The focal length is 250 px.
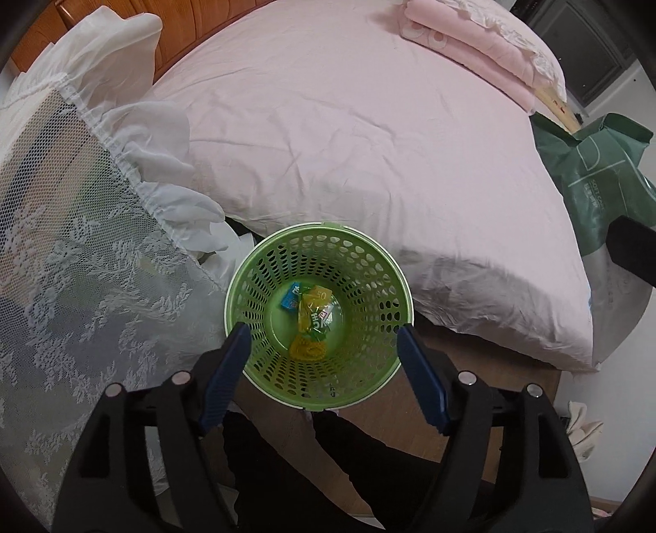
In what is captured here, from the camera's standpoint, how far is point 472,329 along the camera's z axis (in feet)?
1.952

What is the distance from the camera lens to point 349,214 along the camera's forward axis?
41.2 centimetres

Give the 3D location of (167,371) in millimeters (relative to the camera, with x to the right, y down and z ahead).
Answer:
(-295, 198, 383)

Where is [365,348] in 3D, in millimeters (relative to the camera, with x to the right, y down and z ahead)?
(78, 151, 446)

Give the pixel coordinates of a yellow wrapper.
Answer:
(320, 294)

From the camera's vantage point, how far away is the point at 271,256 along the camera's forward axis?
0.383 meters

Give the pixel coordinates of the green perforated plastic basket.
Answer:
[262,287]

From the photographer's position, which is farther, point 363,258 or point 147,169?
point 363,258

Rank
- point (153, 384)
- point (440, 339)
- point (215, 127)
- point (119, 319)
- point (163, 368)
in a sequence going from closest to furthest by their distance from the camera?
1. point (119, 319)
2. point (153, 384)
3. point (163, 368)
4. point (215, 127)
5. point (440, 339)

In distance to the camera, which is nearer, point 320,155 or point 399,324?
point 399,324

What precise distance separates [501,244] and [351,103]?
0.438 metres

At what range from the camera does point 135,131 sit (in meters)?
0.141

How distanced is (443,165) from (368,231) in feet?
0.785

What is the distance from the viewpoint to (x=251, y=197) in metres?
0.412

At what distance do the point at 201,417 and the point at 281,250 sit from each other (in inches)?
13.20

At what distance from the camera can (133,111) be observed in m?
0.128

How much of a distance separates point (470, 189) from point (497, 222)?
9.2 cm

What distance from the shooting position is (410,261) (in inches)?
16.70

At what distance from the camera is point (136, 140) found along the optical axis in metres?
0.144
